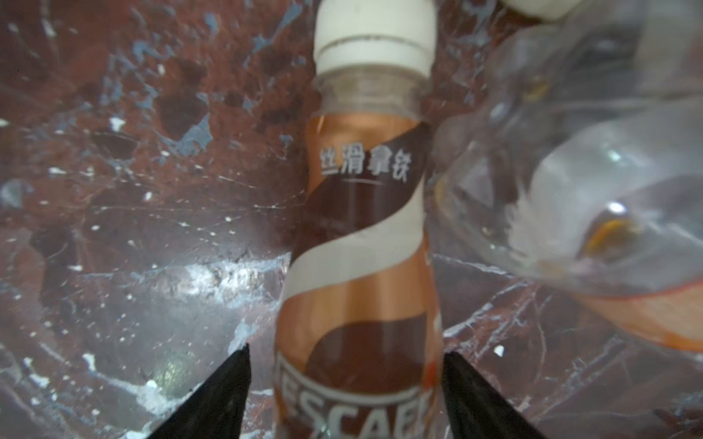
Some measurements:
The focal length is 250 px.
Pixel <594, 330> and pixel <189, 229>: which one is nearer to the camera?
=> Pixel <189, 229>.
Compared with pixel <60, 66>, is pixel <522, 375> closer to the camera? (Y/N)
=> N.
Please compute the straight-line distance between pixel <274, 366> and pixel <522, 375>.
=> Approximately 15.0 cm.
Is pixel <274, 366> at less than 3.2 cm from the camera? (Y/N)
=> N.
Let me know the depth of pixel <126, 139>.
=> Approximately 8.8 cm.
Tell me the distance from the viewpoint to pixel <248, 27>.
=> Approximately 7.9 cm.
